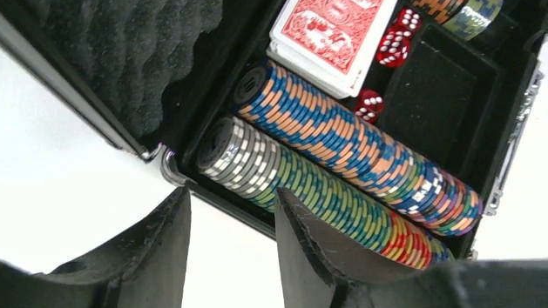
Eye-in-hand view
how far do the fingers have to go forward to get to the case at (461, 90)
I need it in inches. Round it. Answer in JSON. -> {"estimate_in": 6}
Is the case at (461, 90) left or right of the robot hand? Answer in JSON. -> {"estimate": "right"}
